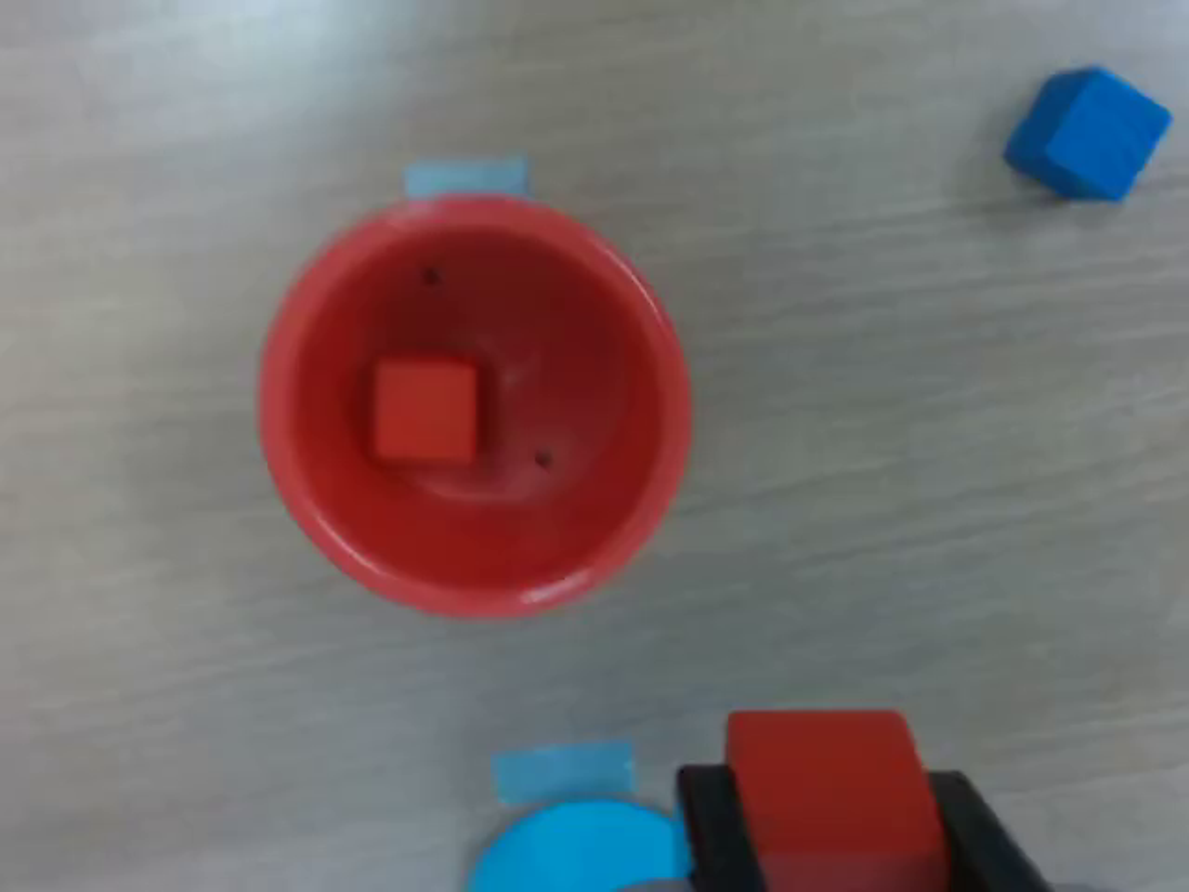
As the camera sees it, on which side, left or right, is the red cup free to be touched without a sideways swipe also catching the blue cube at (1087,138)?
left

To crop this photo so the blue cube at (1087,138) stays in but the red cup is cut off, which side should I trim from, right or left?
left

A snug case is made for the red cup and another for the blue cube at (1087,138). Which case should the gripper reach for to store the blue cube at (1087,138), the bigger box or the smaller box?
the smaller box

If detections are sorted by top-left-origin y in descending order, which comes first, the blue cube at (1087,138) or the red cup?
the red cup

